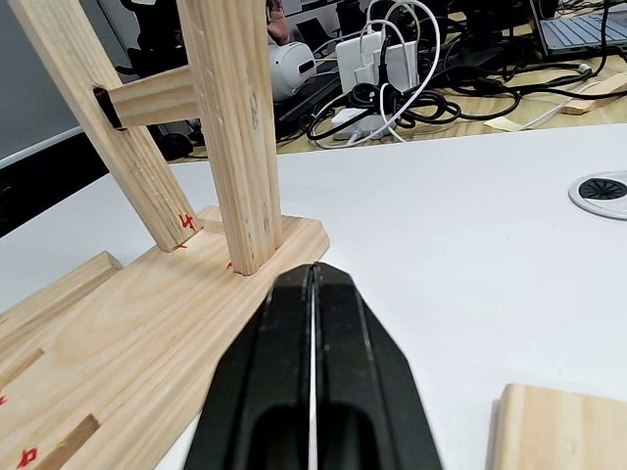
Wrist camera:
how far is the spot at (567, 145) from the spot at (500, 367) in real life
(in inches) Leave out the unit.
9.3
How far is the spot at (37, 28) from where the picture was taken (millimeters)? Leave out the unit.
182
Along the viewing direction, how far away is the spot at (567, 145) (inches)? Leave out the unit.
10.2
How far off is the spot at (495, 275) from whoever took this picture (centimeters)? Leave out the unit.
17.4
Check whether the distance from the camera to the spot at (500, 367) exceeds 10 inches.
no
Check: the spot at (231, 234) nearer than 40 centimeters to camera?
yes
